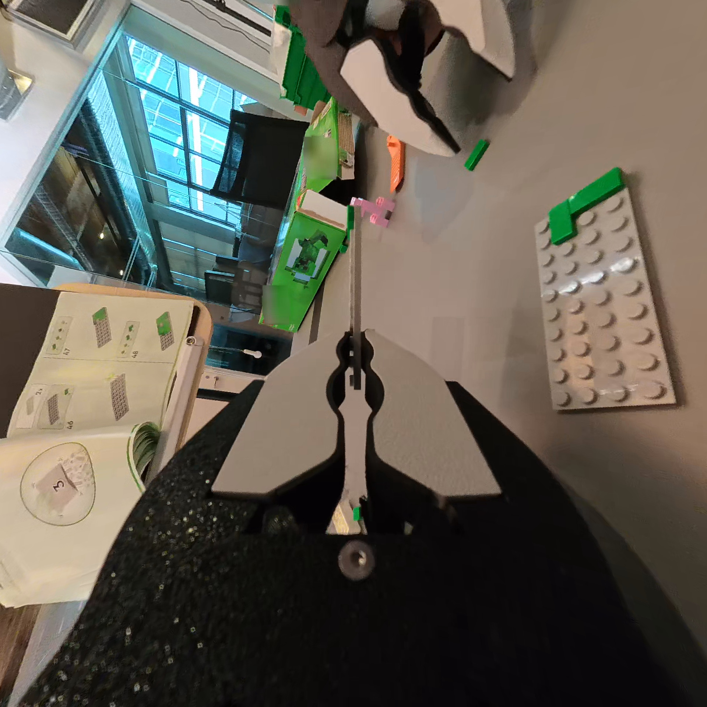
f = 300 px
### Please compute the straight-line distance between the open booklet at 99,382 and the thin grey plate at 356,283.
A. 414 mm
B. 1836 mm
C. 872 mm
A. 414 mm

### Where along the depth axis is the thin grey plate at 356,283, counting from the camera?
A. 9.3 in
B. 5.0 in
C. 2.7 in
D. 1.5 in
B. 5.0 in

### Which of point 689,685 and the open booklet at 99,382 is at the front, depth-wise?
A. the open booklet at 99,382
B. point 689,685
B. point 689,685

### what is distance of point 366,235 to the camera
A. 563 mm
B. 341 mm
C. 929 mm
B. 341 mm

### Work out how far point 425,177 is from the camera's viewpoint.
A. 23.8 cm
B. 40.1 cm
A. 23.8 cm

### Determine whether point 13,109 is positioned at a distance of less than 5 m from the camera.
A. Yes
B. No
A. Yes

